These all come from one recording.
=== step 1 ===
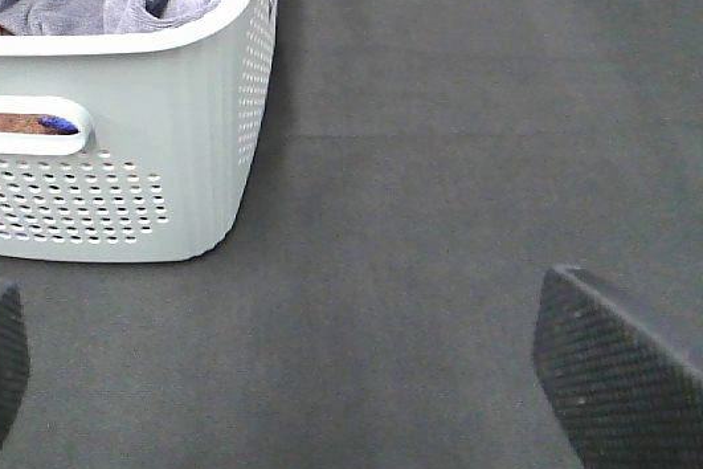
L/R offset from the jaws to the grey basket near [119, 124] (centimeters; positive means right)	-6.7
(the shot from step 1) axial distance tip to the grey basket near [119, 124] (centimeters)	17.5
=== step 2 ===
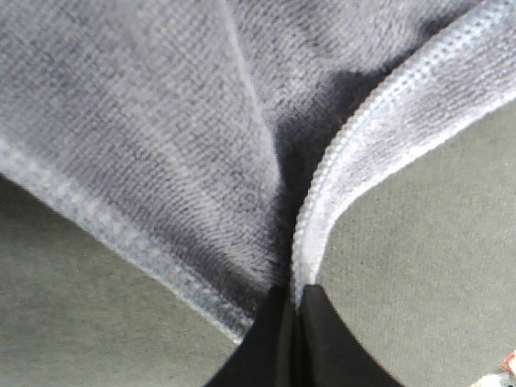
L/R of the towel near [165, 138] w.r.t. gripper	left
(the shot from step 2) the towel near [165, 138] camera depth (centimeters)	10.5
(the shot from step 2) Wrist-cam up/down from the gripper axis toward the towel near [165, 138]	up
